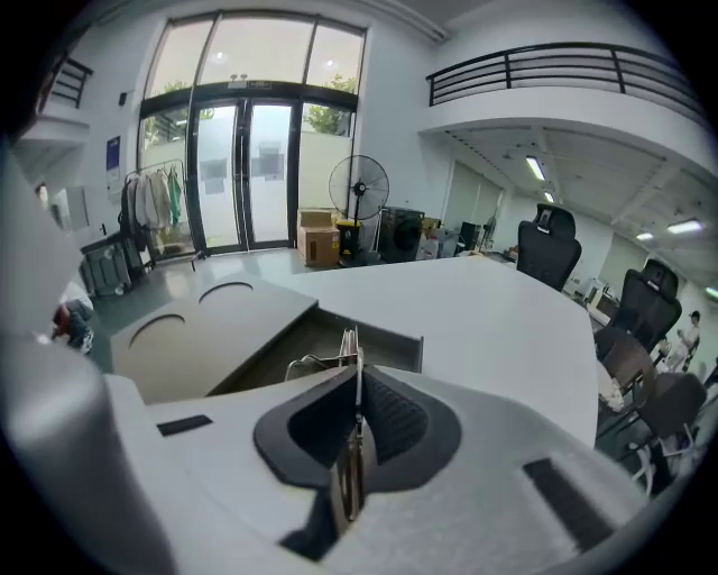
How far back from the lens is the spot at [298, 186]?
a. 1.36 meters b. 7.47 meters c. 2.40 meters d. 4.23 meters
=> c.
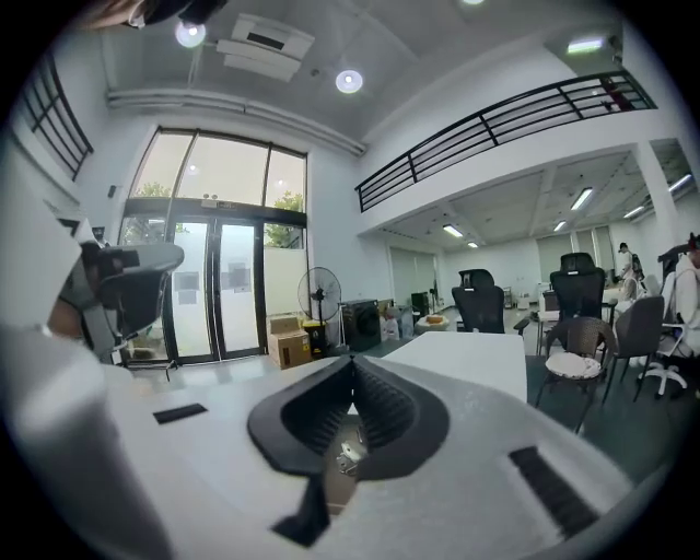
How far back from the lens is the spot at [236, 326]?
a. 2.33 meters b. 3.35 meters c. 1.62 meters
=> a.
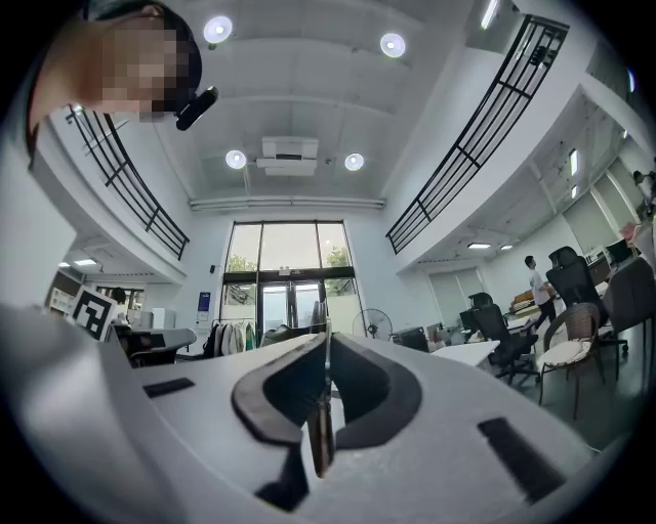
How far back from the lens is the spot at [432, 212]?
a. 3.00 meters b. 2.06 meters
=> a.
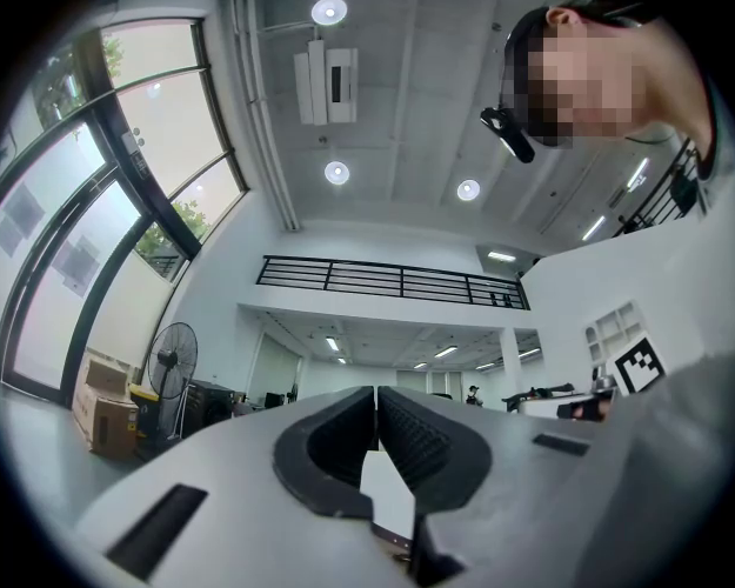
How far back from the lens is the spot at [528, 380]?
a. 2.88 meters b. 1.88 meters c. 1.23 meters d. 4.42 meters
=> d.
